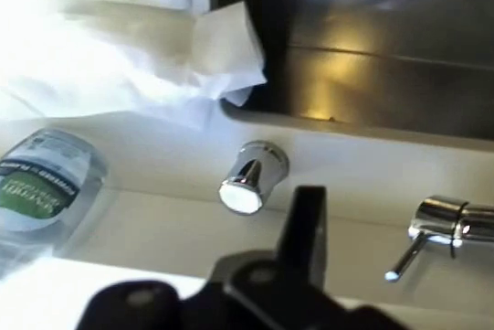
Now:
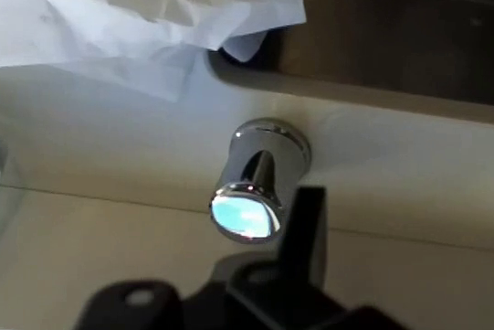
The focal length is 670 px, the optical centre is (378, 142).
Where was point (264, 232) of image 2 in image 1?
[252, 209]
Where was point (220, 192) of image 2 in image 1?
[225, 183]
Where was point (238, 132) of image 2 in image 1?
[241, 149]
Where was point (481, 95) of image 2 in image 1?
[399, 123]
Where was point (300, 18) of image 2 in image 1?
[261, 80]
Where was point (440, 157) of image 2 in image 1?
[368, 163]
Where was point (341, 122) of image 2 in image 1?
[303, 141]
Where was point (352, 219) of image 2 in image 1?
hidden
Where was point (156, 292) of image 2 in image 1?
on the gripper
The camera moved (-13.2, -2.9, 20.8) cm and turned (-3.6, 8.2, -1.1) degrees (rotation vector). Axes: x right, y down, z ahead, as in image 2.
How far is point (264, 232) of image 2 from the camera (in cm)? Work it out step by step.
Same point in image 1: (252, 209)
Lens distortion: small
Corrected for the turn = (252, 209) rotated by (3.6, -8.2, 1.1) degrees = (149, 165)
Disparity in x = 149 - 264 = -115 px
Pixels from centre = 149 - 378 = -229 px
Depth = (focal length * move right - pixels from centre * move ahead) / disparity = (670 * (-13.2) - (-229) * 20.8) / (-115) = (-8844 - (-4763.2)) / (-115) = -4080.8 / (-115) = 35.5 cm
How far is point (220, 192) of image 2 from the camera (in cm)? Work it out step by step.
Same point in image 1: (225, 183)
Lens distortion: small
Corrected for the turn = (225, 183) rotated by (3.6, -8.2, 1.1) degrees = (120, 138)
Disparity in x = 120 - 220 = -100 px
Pixels from centre = 120 - 378 = -258 px
Depth = (focal length * move right - pixels from centre * move ahead) / disparity = (670 * (-13.2) - (-258) * 20.8) / (-100) = (-8844 - (-5366.4)) / (-100) = -3477.6 / (-100) = 34.8 cm
